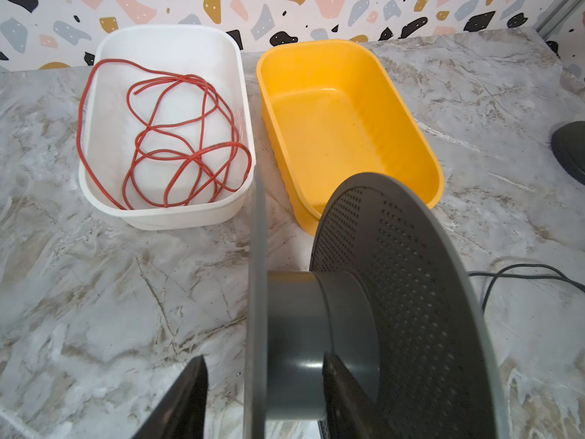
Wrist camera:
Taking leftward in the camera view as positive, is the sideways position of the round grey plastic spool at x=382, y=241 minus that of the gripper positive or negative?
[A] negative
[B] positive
A
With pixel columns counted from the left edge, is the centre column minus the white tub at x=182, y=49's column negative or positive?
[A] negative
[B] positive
B
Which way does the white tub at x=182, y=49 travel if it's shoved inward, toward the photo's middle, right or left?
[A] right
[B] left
A
